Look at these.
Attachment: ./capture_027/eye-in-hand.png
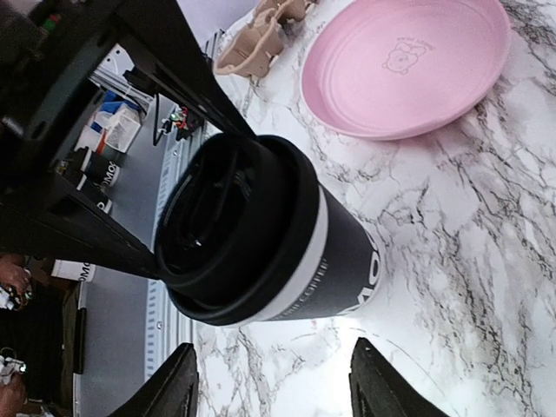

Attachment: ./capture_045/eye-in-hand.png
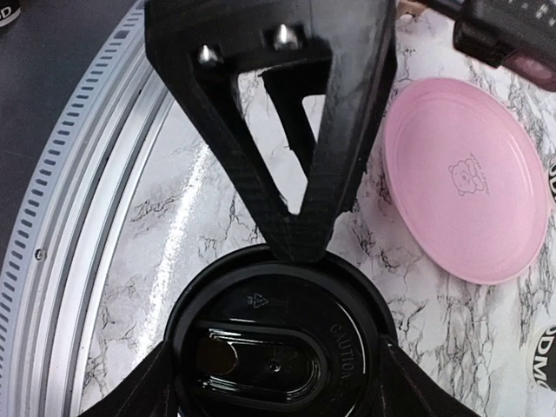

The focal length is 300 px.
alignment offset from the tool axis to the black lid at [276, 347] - 0.1 centimetres to the right, 0.8 centimetres up
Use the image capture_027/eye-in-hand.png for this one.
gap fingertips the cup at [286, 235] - 4.3 centimetres
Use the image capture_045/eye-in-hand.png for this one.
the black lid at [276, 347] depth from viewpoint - 8.9 centimetres
